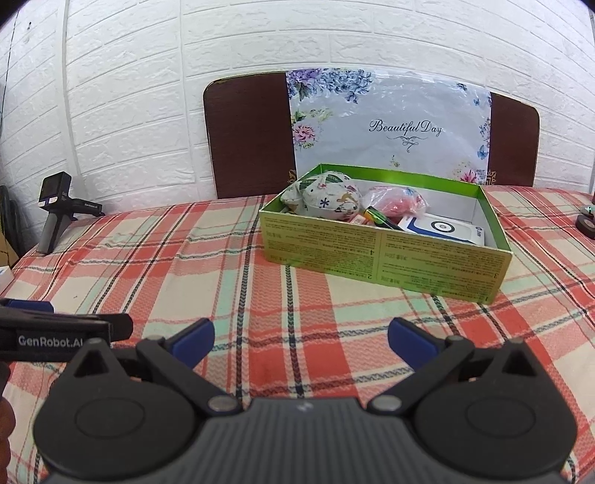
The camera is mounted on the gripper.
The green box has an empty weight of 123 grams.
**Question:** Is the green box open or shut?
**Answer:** Open at the top

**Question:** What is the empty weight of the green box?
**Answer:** 123 grams

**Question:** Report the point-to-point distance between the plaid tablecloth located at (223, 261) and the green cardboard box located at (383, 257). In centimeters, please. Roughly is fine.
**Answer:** 20 centimetres

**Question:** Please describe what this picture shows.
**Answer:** A robotic gripper is positioned before a surface covered with a plaid cloth, on which a green box holding assorted items stands in front of a brown panel partly covered by a floral sheet.

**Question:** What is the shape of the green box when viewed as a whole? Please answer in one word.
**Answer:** Rectangular

